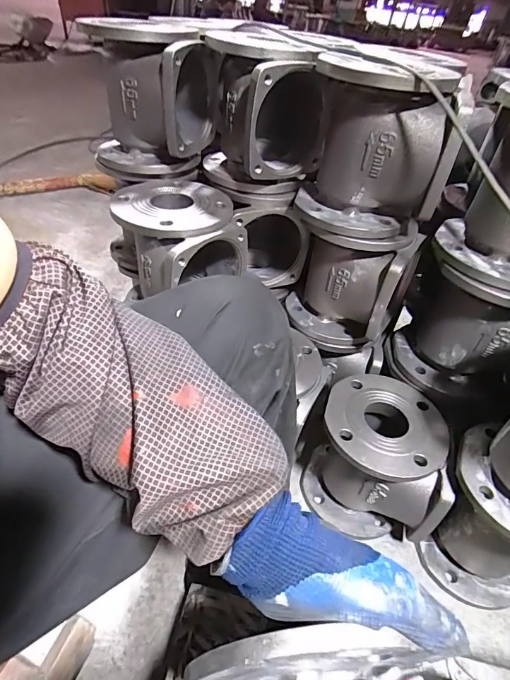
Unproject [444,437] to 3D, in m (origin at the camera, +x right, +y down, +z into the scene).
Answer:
(0.268, 0.137, 0.577)

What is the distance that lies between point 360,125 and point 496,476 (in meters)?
0.475

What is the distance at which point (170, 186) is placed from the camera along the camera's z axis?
654 mm

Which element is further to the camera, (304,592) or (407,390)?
(407,390)

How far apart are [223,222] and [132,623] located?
0.562 meters

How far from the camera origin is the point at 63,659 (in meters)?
0.486

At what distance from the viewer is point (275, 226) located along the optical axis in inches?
27.65

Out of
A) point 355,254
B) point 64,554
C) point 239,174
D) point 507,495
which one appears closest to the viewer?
point 64,554

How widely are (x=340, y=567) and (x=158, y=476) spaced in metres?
0.116

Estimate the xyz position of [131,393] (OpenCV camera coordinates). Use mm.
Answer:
(-73, 32, 243)

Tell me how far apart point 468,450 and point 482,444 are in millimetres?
31

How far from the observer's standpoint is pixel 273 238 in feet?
2.446

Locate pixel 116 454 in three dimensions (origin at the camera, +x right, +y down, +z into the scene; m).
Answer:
(-0.085, 0.070, 0.249)

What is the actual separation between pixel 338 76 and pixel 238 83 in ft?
0.573

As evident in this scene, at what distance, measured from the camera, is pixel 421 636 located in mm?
236

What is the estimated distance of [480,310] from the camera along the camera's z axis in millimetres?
560

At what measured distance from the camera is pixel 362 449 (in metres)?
0.546

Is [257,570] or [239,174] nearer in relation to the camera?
[257,570]

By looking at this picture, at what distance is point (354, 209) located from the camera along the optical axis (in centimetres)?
58.4

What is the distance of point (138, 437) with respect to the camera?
0.233 meters

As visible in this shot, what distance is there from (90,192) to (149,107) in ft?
3.390

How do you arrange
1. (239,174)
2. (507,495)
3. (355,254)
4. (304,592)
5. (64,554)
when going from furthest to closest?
(239,174)
(355,254)
(507,495)
(64,554)
(304,592)
